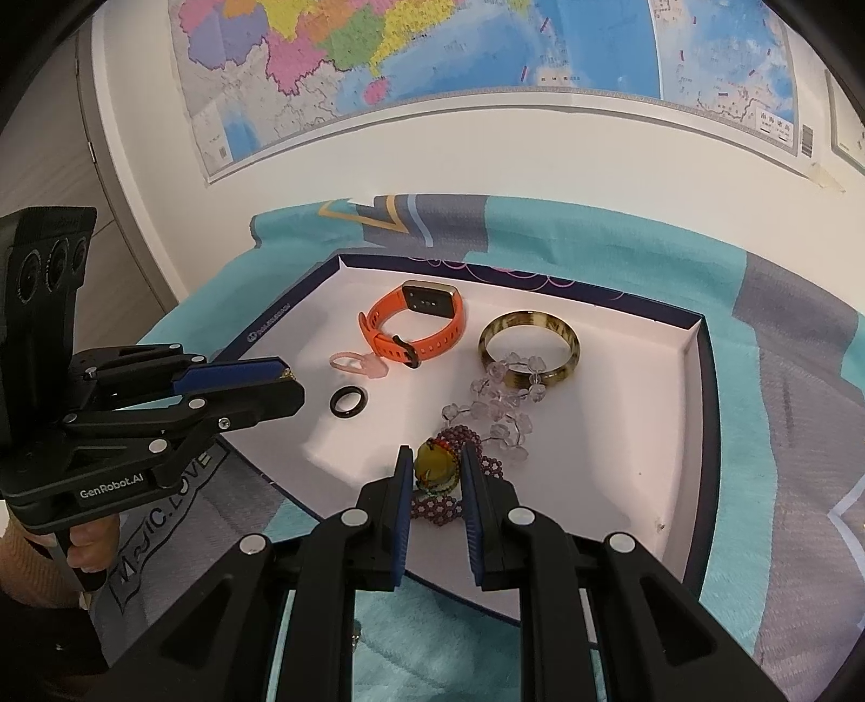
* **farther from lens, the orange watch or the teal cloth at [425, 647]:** The orange watch
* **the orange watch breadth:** 0.066 metres
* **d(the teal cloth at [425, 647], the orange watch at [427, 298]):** 0.206 metres
